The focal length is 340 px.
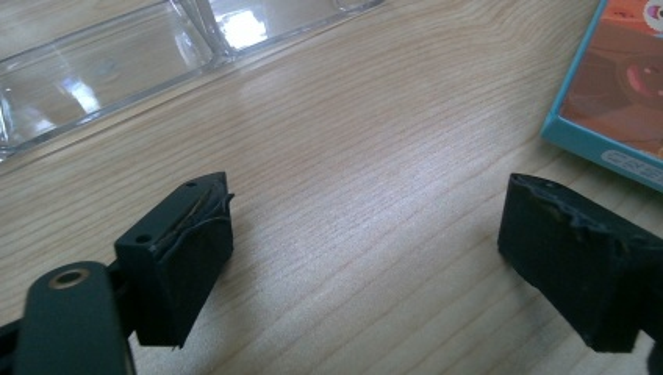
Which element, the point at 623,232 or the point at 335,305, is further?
the point at 335,305

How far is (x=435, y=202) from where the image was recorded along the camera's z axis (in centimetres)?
10.6

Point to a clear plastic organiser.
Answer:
[100,74]

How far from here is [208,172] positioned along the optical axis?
112 mm

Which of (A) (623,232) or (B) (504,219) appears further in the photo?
(B) (504,219)

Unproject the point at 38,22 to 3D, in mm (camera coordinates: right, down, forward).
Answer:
(-127, -72, 146)

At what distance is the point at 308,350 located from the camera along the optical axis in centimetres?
8.8

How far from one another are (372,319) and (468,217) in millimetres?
42

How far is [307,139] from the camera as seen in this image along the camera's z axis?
0.385 feet

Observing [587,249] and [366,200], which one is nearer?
[587,249]

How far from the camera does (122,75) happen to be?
0.132m

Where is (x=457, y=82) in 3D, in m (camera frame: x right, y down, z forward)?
(0.048, -0.040, 0.128)

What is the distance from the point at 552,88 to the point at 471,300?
88 mm

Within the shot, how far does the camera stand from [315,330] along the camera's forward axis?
90mm

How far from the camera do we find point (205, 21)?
144 mm

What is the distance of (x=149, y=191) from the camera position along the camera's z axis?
10.9 cm

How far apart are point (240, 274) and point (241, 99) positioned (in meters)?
0.065

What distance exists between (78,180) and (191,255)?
0.233 ft
